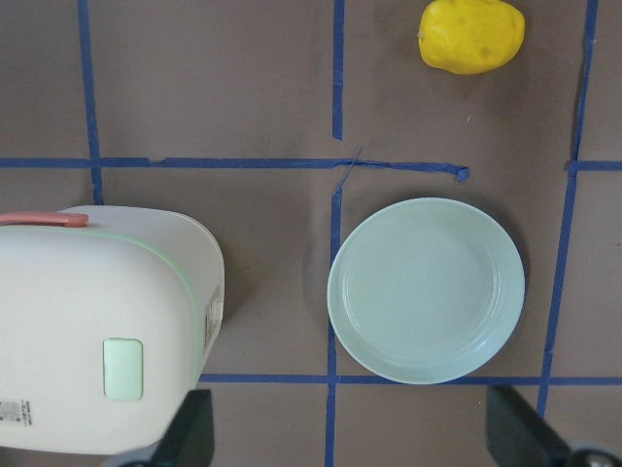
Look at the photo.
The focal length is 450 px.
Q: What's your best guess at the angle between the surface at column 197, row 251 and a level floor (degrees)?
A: 87
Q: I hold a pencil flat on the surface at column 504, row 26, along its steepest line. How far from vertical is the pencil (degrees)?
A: 77
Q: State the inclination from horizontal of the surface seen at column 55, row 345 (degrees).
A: 1
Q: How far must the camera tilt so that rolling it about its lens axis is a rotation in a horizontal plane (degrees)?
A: 13
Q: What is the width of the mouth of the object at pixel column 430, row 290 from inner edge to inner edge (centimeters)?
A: 18
